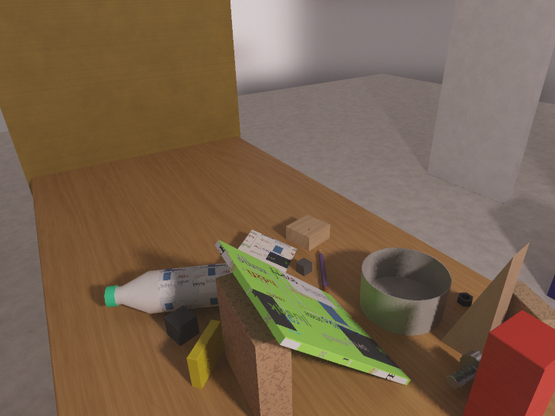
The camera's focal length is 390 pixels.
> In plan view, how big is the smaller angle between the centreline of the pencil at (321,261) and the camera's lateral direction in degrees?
89
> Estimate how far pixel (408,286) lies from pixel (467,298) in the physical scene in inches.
3
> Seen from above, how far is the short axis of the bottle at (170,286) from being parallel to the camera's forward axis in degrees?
8
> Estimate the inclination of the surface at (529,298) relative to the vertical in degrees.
90
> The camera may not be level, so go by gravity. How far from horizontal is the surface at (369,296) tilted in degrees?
89
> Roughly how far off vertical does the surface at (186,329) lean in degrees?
0
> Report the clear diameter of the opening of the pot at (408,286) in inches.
5
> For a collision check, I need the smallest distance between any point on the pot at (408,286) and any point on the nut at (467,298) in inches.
1
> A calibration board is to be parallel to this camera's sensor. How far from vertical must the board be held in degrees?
28
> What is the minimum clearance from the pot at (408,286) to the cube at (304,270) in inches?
4
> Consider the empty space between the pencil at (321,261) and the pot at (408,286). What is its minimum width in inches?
2
